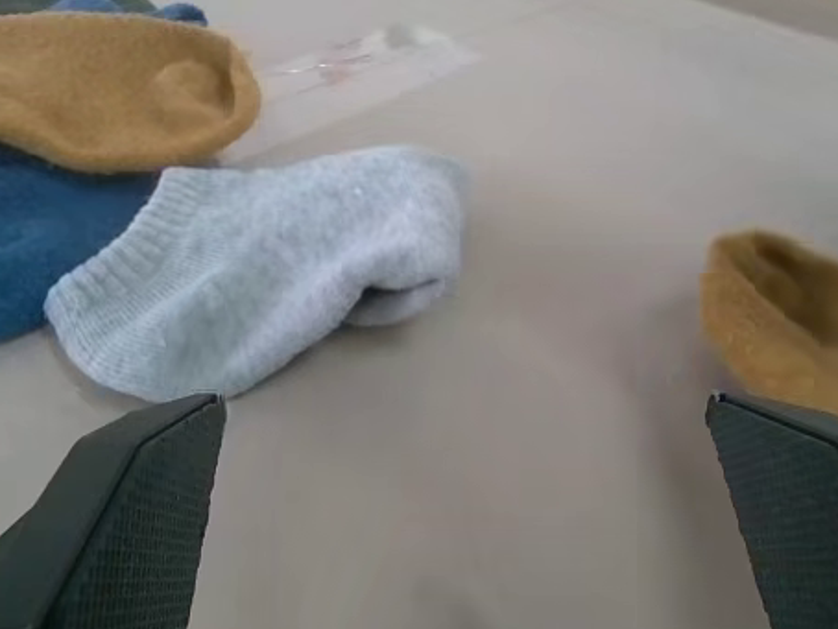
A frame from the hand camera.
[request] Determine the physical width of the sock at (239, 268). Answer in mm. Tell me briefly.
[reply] For the sock at (239, 268), the width is 108 mm.
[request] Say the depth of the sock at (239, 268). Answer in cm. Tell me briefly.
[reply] The sock at (239, 268) appears at a camera distance of 19.7 cm.
